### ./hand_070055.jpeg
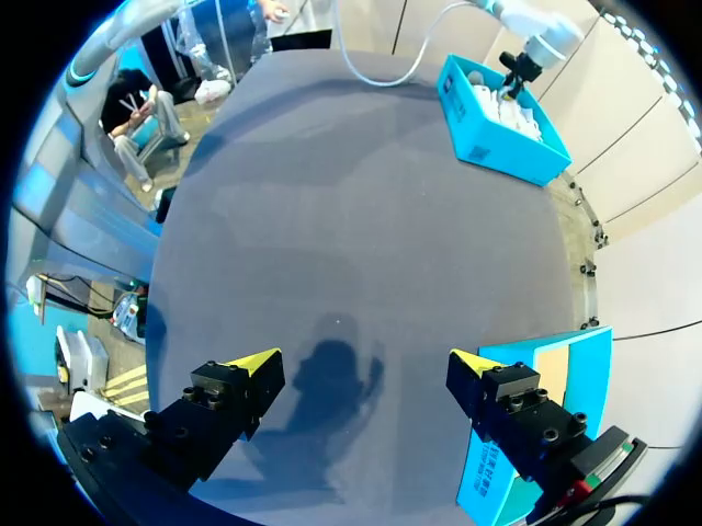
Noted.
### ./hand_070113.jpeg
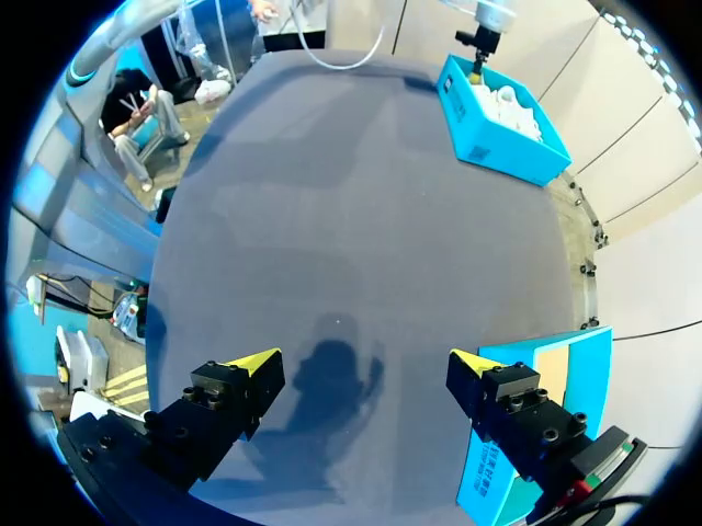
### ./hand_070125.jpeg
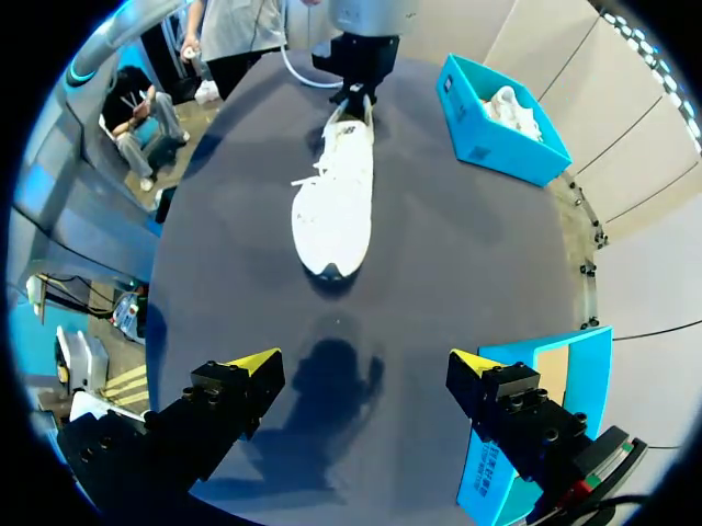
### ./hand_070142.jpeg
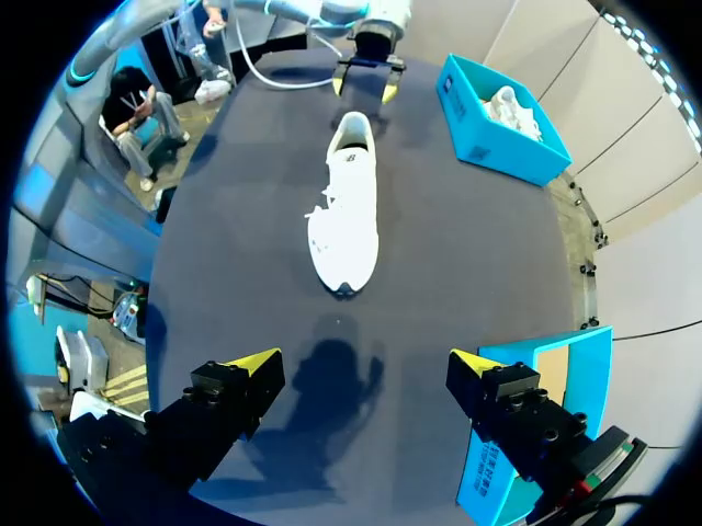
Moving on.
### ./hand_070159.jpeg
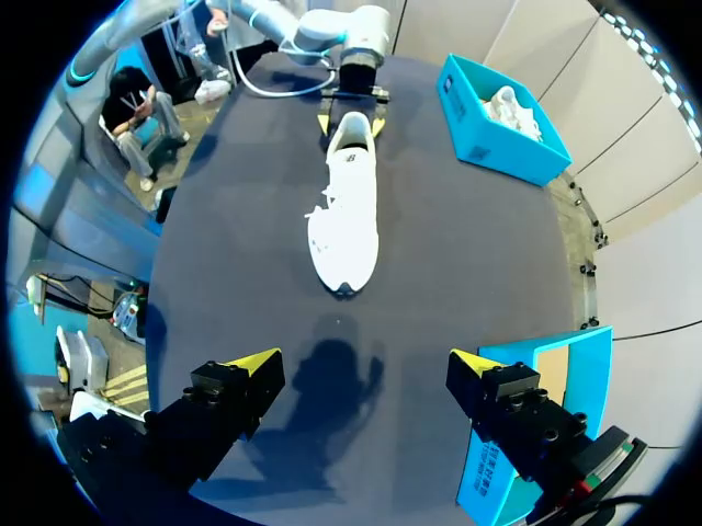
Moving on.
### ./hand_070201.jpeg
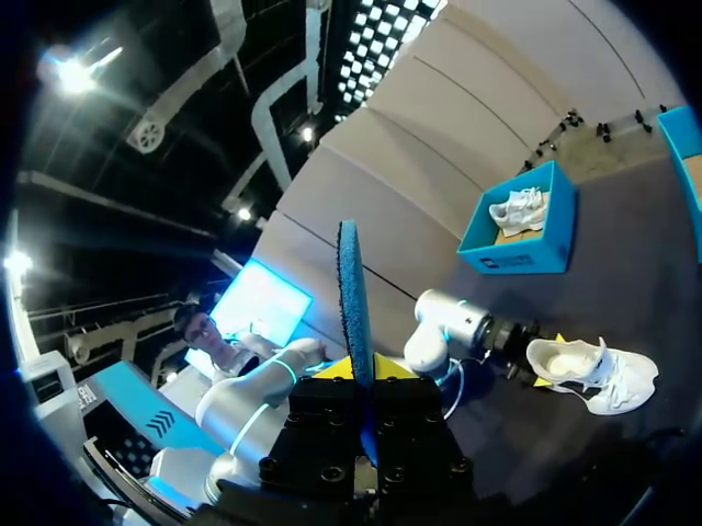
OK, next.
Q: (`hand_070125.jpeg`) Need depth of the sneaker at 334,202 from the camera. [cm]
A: Approx. 28.6 centimetres.
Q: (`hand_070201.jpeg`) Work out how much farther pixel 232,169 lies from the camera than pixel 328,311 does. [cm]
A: Approx. 234.6 centimetres.
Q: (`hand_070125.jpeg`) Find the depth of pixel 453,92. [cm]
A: Approx. 44.1 centimetres.
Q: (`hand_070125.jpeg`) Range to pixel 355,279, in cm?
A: Approx. 36.8 centimetres.
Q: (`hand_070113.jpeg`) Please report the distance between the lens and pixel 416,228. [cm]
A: Approx. 40.4 centimetres.
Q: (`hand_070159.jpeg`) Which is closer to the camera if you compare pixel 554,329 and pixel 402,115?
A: Pixel 554,329.
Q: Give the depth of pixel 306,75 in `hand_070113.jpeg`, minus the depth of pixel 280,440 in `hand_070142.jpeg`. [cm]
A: 22.2 centimetres.
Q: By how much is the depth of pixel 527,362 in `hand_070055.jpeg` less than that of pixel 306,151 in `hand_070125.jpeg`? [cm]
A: 18.9 centimetres.
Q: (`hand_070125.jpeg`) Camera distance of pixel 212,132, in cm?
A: Approx. 41.8 centimetres.
